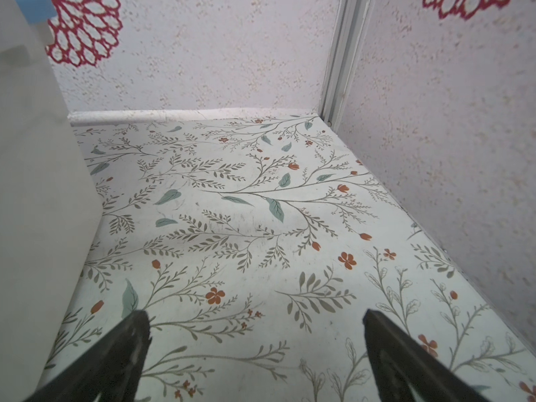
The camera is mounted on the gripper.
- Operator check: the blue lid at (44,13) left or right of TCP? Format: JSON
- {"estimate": "left"}
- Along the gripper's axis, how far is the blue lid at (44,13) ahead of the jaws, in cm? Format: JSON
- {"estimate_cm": 10.7}
